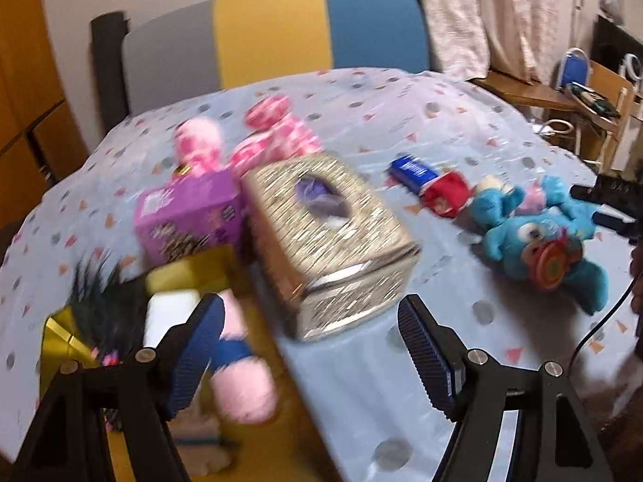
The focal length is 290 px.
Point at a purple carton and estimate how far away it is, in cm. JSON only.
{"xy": [184, 217], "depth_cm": 26.7}
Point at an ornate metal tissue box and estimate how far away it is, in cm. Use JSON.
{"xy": [337, 257], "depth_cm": 21.2}
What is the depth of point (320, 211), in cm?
24.7
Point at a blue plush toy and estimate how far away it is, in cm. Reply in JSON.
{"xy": [540, 247], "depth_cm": 25.1}
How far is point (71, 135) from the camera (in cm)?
100.9
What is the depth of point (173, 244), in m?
0.280
